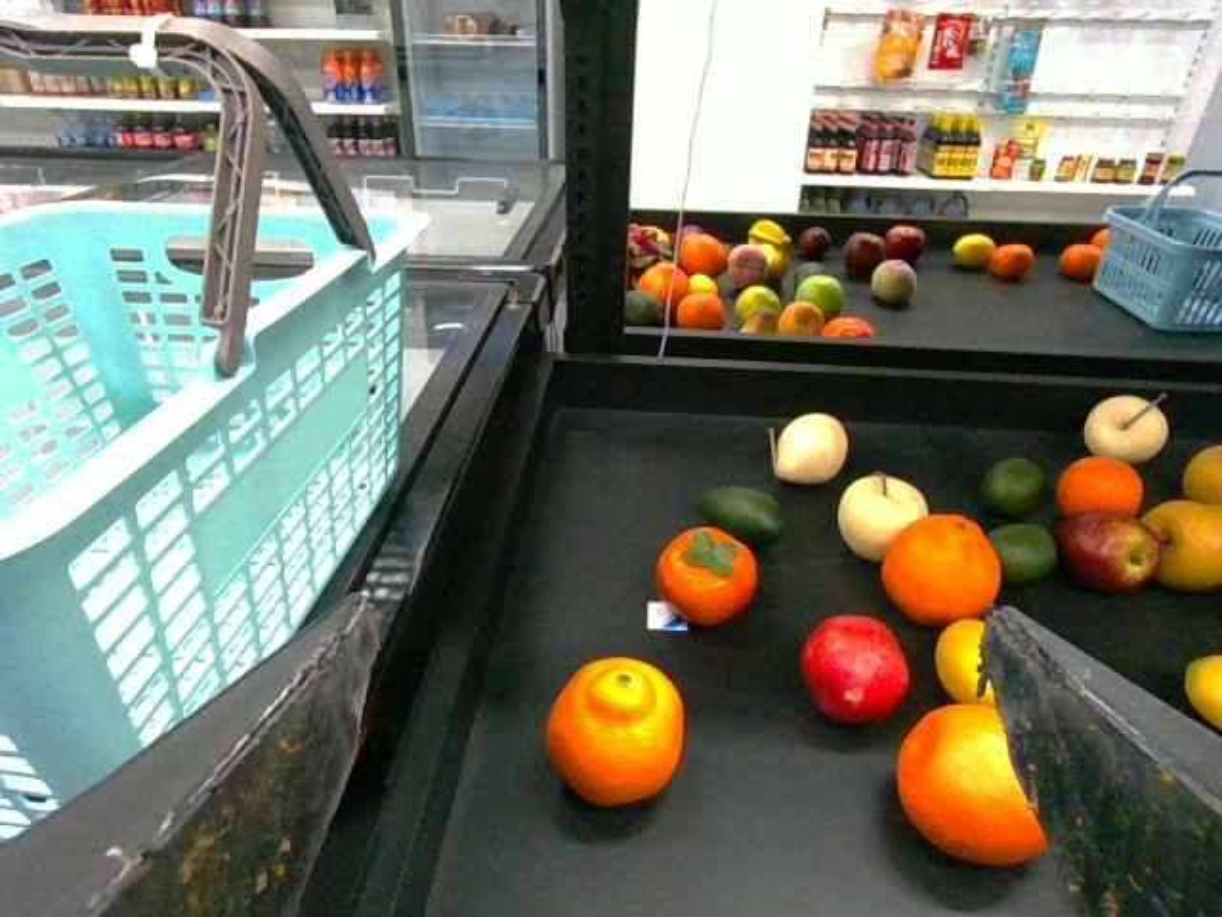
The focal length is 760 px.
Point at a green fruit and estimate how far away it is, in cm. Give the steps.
Pixel: (739, 511)
Endpoints: (706, 492), (782, 533)
Size in the image = sqrt((782 - 706)^2 + (533 - 492)^2) = 86 px
Actual size ≈ 8.7 cm
Distance = focal length * actual size / size in the image = 760 * 8.7 / 86 = 76.9 cm
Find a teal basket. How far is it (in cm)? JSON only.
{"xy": [184, 505], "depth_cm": 28.7}
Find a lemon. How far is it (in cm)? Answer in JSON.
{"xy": [957, 654], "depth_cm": 59.1}
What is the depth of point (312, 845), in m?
0.09
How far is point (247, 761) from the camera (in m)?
0.07
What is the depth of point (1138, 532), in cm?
70.7
